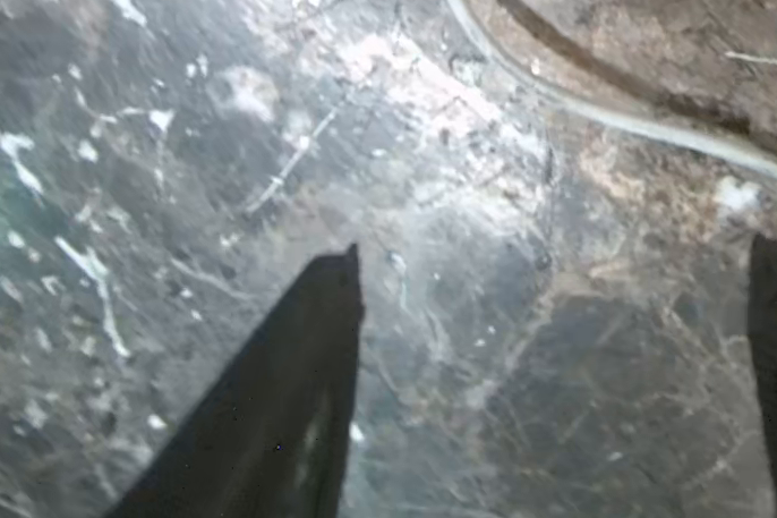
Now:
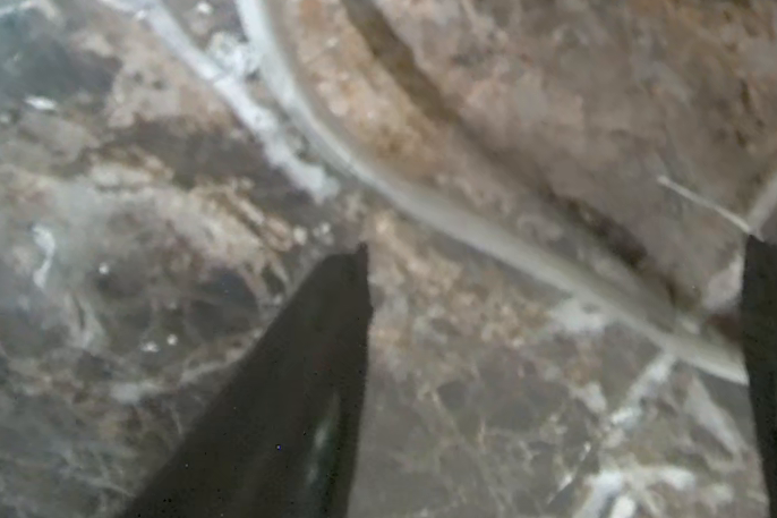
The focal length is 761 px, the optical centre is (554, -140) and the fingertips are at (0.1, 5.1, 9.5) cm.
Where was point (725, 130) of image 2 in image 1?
[746, 0]
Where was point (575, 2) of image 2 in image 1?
out of view
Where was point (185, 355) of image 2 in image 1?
[503, 340]
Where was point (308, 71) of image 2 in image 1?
[507, 65]
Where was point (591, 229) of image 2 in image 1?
[708, 113]
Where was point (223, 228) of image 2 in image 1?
[495, 208]
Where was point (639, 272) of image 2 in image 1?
[754, 137]
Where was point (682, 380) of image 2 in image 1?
out of view
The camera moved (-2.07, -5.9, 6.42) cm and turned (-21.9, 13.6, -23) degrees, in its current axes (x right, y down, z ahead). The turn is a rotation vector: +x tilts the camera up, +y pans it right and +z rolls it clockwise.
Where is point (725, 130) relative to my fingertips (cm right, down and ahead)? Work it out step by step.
Same point in image 1: (746, 0)
Lens distortion: small
With the camera's turn undone = (746, 0) rotated by (21.9, -13.6, 23) degrees = (553, -261)
Disparity in y = -261 − 130 = -391 px
Pixels from centre = -261 − (-140) = -121 px
Depth = (focal length × move down − pixels from centre × move ahead) / disparity = (761 × (-5.9) − (-121) × 6.42) / (-391) = (-4489.9 − (-776.82)) / (-391) = -3713.08 / (-391) = 9.5 cm
Right of the camera ≈ 2.1 cm
Down from the camera ≈ 3.1 cm
Offset = (right, down, depth) − fingertips = (2.1, 3.1, 9.5) − (0.1, 5.1, 9.5) = (2.0, -2.0, 0.0) cm
If I closed now, would that point be between the fingertips? maybe
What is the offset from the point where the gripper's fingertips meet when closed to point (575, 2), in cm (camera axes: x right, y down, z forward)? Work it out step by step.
Same point in image 1: out of view, so can't triangulate
Estimated depth ≈ 8.8 cm
Right of the camera ≈ 0.2 cm
Down from the camera ≈ 1.5 cm
Offset = (right, down, depth) − fingertips = (0.2, 1.5, 8.8) − (0.1, 5.1, 9.5) = (0.1, -3.6, -0.7) cm
If I closed now, would that point be between the fingertips? no
